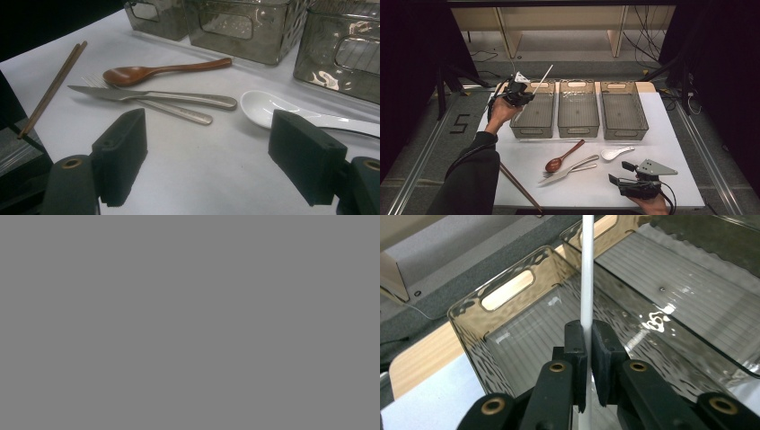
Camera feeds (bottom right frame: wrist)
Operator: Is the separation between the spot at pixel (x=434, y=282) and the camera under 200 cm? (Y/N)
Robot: Y
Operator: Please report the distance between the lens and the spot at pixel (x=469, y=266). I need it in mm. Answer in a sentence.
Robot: Measured from the camera, the spot at pixel (x=469, y=266) is 1484 mm away.
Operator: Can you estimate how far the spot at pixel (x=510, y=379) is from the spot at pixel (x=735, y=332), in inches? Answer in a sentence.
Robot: The Euclidean distance from the spot at pixel (x=735, y=332) to the spot at pixel (x=510, y=379) measures 11.4 in.
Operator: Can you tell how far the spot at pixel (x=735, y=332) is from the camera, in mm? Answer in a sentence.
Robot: The spot at pixel (x=735, y=332) has a depth from the camera of 237 mm.
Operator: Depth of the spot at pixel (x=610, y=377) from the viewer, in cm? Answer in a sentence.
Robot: The spot at pixel (x=610, y=377) is at a depth of 7.5 cm.
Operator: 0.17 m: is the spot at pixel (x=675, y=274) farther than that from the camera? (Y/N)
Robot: Y
